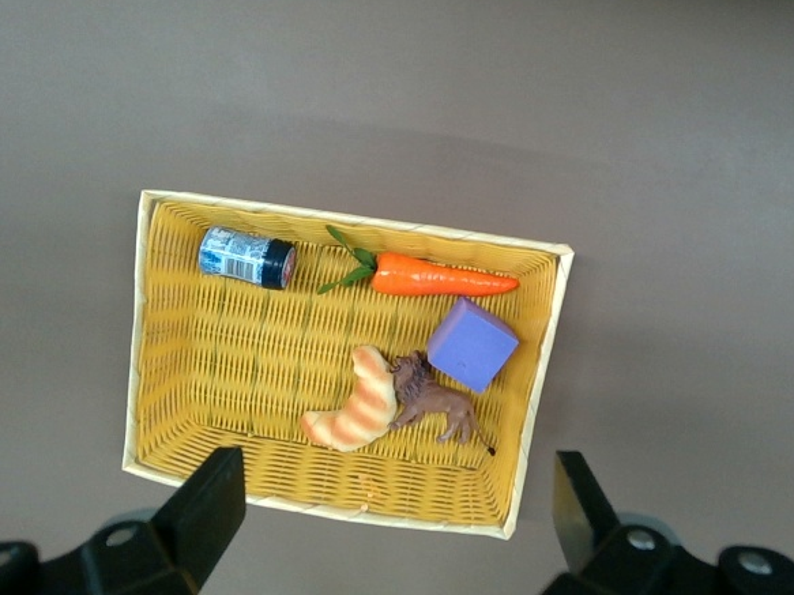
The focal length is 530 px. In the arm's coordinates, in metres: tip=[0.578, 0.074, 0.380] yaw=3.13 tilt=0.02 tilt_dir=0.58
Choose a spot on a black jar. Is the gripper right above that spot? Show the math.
Black jar: at (247, 255)
Where the gripper would land: (429, 287)
Gap right in the picture: about -0.167 m
Gap up in the picture: about 0.034 m
Picture right, in the arm's axes = (cos(yaw), sin(yaw)) = (cos(3.13), sin(3.13)) = (-1.000, 0.012)
Picture up, in the arm's axes = (-sin(yaw), cos(yaw)) = (-0.012, -1.000)
Move = gap right * picture right + gap up * picture up = -0.167 * (-1.000, 0.012) + 0.034 * (-0.012, -1.000) = (0.167, -0.036) m
Goal = tip + move = (0.578, 0.074) + (0.167, -0.036) = (0.745, 0.038) m
Distance to move = sqrt(0.167^2 + (-0.036)^2) = 0.171 m
Lined up (within 0.02 m)? 0.171 >= 0.02, so no
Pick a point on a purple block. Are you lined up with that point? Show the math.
Purple block: at (473, 345)
Where the gripper would land: (429, 287)
Gap right in the picture: about 0.040 m
Gap up in the picture: about -0.049 m
Picture right, in the arm's axes = (cos(yaw), sin(yaw)) = (cos(3.13), sin(3.13)) = (-1.000, 0.012)
Picture up, in the arm's axes = (-sin(yaw), cos(yaw)) = (-0.012, -1.000)
Move = gap right * picture right + gap up * picture up = 0.040 * (-1.000, 0.012) + (-0.049) * (-0.012, -1.000) = (-0.039, 0.049) m
Goal = tip + move = (0.578, 0.074) + (-0.039, 0.049) = (0.539, 0.123) m
Distance to move = sqrt((-0.039)^2 + 0.049^2) = 0.063 m
Lined up (within 0.02 m)? 0.063 >= 0.02, so no
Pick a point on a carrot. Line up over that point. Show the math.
Carrot: at (443, 275)
Where the gripper would land: (429, 287)
Gap right in the picture: about 0.013 m
Gap up in the picture: about 0.011 m
Picture right, in the arm's axes = (cos(yaw), sin(yaw)) = (cos(3.13), sin(3.13)) = (-1.000, 0.012)
Picture up, in the arm's axes = (-sin(yaw), cos(yaw)) = (-0.012, -1.000)
Move = gap right * picture right + gap up * picture up = 0.013 * (-1.000, 0.012) + 0.011 * (-0.012, -1.000) = (-0.013, -0.011) m
Goal = tip + move = (0.578, 0.074) + (-0.013, -0.011) = (0.565, 0.063) m
Distance to move = sqrt((-0.013)^2 + (-0.011)^2) = 0.017 m
Lined up before the move (within 0.02 m)? 0.017 < 0.02, so yes
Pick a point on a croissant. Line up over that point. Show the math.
Croissant: at (353, 402)
Where the gripper would land: (429, 287)
Gap right in the picture: about -0.079 m
Gap up in the picture: about -0.117 m
Picture right, in the arm's axes = (cos(yaw), sin(yaw)) = (cos(3.13), sin(3.13)) = (-1.000, 0.012)
Picture up, in the arm's axes = (-sin(yaw), cos(yaw)) = (-0.012, -1.000)
Move = gap right * picture right + gap up * picture up = -0.079 * (-1.000, 0.012) + (-0.117) * (-0.012, -1.000) = (0.080, 0.116) m
Goal = tip + move = (0.578, 0.074) + (0.080, 0.116) = (0.658, 0.190) m
Distance to move = sqrt(0.080^2 + 0.116^2) = 0.141 m
Lined up before the move (within 0.02 m)? 0.141 >= 0.02, so no
